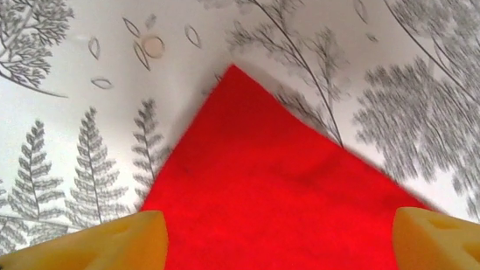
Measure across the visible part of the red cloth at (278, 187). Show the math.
Physical size: about 9.5 cm
Edge pixels: (153, 187), (399, 187)
Size in the image = 399 - 153 = 246 px
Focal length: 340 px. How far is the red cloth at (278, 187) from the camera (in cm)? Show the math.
Distance from the camera = focal length * physical size / size in the image = 340 * 9.5 / 246 = 13.1 cm
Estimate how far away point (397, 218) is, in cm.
9.2
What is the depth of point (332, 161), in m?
0.131
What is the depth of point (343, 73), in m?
0.130
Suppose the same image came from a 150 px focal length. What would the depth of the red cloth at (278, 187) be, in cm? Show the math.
Distance from the camera = focal length * physical size / size in the image = 150 * 9.5 / 246 = 5.8 cm
